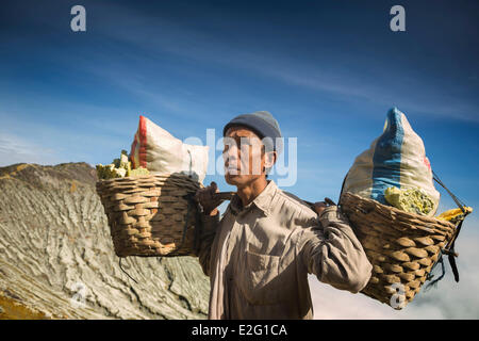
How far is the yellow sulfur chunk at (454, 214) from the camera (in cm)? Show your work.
Edges: (437, 218), (472, 209)
Real size ~ 23.3 cm
Size in pixels = sqrt((472 - 437)**2 + (218 - 209)**2) = 36 px
Focal length ~ 360 px
Depth = focal length * real size / size in pixels = 360 * 23.3 / 36 = 233.0 cm
